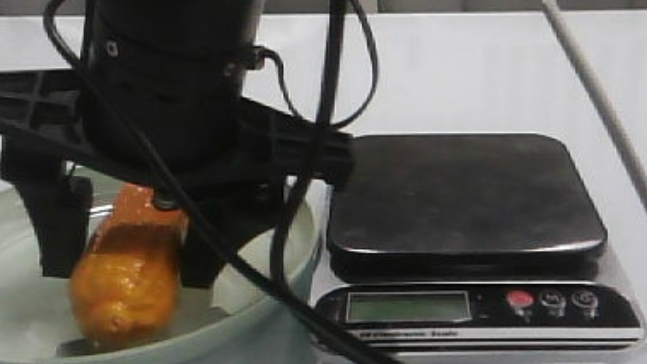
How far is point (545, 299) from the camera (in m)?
0.376
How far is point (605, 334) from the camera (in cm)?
35.5
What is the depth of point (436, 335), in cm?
35.5
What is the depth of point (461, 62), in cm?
80.2
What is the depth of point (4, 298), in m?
0.415
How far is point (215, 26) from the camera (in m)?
0.277
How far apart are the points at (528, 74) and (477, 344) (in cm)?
45.0
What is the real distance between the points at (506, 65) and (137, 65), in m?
0.546
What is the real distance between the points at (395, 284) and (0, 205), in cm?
23.3
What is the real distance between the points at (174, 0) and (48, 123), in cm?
8.9
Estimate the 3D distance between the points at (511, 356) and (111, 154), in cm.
17.5
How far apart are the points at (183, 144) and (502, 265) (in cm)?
16.0
